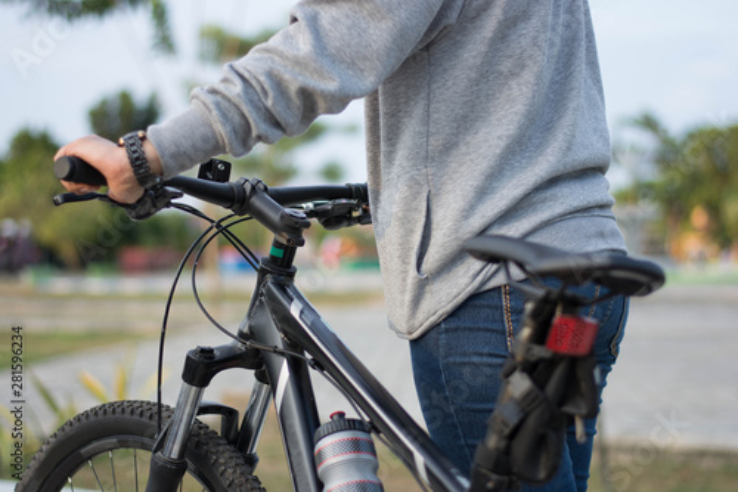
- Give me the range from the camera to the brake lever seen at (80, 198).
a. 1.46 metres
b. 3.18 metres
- a
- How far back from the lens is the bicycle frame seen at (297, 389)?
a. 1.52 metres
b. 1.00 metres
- a
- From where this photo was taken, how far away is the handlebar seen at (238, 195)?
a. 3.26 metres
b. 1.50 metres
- b
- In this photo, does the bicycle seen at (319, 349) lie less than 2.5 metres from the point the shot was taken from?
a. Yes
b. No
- a
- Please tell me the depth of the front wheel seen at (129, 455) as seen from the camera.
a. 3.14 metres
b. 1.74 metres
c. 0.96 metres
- b
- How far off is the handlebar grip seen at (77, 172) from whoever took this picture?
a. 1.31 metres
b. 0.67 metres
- a
